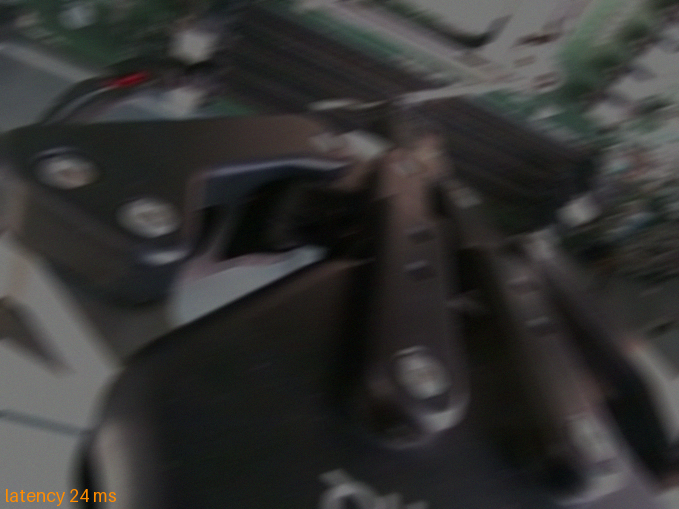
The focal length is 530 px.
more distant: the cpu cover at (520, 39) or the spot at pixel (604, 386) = the cpu cover at (520, 39)
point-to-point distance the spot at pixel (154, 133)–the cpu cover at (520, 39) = 4.2 inches
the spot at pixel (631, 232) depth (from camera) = 8.4 inches
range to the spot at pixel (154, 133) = 3.8 inches
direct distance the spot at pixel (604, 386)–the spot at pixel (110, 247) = 3.7 inches
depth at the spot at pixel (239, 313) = 3.0 inches
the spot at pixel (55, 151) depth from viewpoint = 3.3 inches
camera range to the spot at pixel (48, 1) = 6.1 inches
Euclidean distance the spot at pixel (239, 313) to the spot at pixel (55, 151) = 1.5 inches
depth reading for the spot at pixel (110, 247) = 3.0 inches
